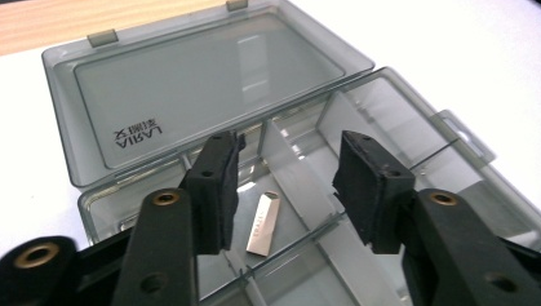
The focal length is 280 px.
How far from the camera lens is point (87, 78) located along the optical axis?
0.633 feet

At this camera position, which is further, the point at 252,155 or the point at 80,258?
the point at 252,155

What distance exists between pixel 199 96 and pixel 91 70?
3.10 inches

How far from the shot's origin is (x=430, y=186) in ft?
0.628

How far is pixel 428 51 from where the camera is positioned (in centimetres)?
26.8

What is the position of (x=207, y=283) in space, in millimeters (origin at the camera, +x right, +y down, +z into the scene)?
(-33, 68, 145)

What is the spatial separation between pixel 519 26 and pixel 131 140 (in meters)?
0.413

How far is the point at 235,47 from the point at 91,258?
0.654ft

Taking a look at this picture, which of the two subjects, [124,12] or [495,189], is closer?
[495,189]

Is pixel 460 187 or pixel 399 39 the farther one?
pixel 399 39

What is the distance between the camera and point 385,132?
0.679ft

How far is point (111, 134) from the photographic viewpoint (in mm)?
170

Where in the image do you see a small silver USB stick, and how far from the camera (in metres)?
[264, 222], 0.163 metres

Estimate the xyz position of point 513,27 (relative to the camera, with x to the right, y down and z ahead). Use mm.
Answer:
(270, -139, 309)

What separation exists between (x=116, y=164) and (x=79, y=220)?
3.6 cm

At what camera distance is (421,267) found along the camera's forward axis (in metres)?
0.065

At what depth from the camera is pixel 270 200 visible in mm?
171

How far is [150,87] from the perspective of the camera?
0.197 meters
